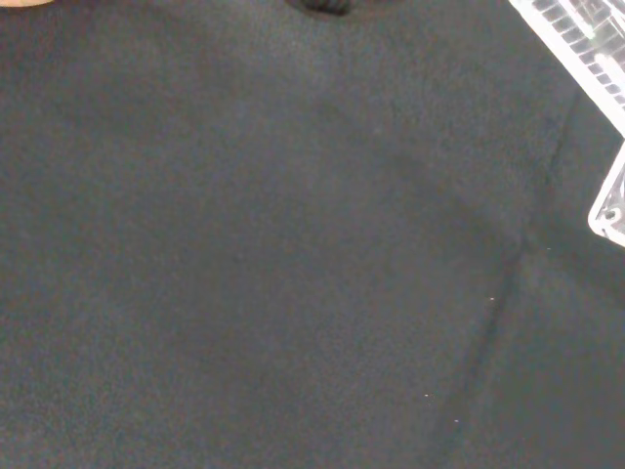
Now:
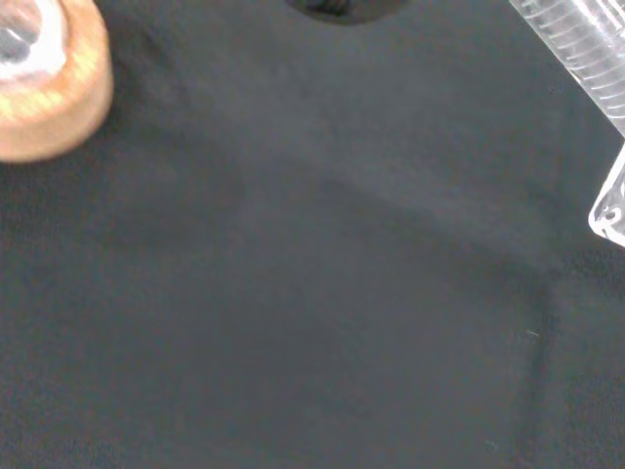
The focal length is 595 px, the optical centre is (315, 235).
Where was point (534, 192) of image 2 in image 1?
[527, 162]
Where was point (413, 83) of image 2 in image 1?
[432, 20]
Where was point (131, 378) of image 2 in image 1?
[79, 266]
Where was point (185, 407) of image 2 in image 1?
[132, 307]
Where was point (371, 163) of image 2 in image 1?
[373, 95]
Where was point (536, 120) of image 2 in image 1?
[545, 89]
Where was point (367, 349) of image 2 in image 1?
[331, 284]
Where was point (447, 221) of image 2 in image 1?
[437, 172]
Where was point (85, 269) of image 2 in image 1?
[47, 139]
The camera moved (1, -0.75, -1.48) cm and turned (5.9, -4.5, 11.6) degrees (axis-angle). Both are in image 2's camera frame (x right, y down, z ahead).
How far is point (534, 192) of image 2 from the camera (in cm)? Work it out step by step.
Match in image 1: (527, 162)
Lens distortion: small
Corrected for the turn = (527, 162) rotated by (-5.9, 4.5, -11.6) degrees = (565, 175)
Shift in x = 565 - 534 = 31 px
Pixels from centre = 565 - 315 = 250 px
Depth = (focal length * move right - pixels from centre * move ahead) / shift = (595 * 1 - 250 * (-1.48)) / 31 = (595 - (-370)) / 31 = 965 / 31 = 31.1 cm
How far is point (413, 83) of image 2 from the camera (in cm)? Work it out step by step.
Match in image 1: (432, 20)
Lens distortion: small
Corrected for the turn = (432, 20) rotated by (-5.9, 4.5, -11.6) degrees = (437, 61)
Shift in x = 437 - 413 = 24 px
Pixels from centre = 437 - 315 = 122 px
Depth = (focal length * move right - pixels from centre * move ahead) / shift = (595 * 1 - 122 * (-1.48)) / 24 = (595 - (-180.56)) / 24 = 775.56 / 24 = 32.3 cm
